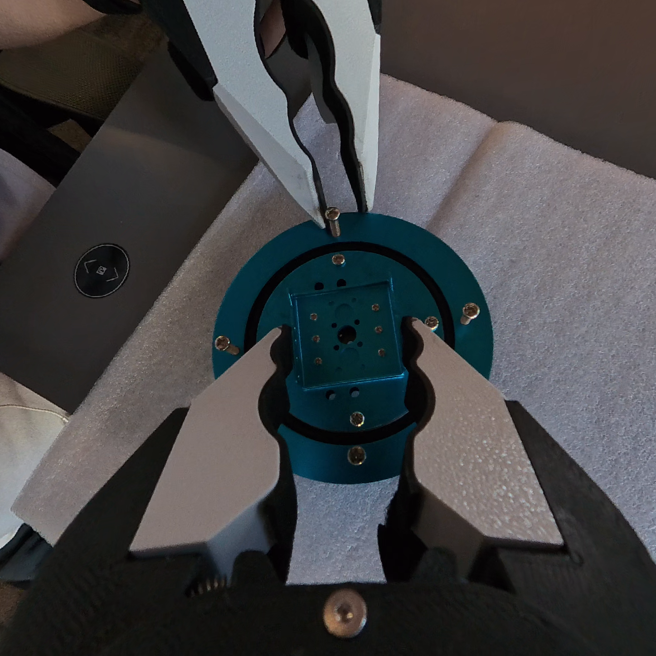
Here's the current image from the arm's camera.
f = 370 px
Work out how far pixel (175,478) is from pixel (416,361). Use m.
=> About 0.070 m apart.
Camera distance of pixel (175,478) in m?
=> Roughly 0.074 m from the viewpoint.
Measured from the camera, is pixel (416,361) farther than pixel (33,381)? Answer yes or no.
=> no
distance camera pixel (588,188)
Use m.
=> It's roughly 0.188 m from the lens.
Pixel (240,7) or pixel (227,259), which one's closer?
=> pixel (240,7)
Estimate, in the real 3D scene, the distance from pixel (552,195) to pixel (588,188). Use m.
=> Looks like 0.018 m.
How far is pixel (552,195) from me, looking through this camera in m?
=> 0.190 m from the camera.
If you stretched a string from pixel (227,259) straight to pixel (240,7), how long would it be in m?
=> 0.105 m or so.
